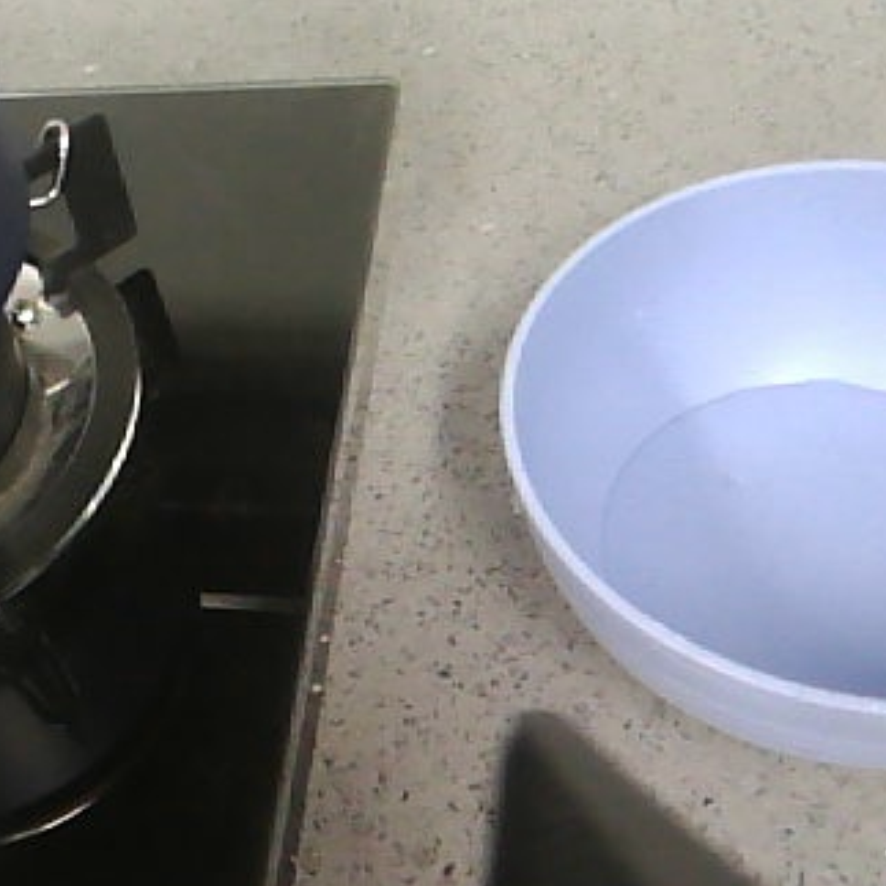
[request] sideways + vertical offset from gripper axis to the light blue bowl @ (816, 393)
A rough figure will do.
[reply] Move 149 mm to the right and 40 mm down.
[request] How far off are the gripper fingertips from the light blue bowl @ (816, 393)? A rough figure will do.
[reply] 282 mm from the fingertips.
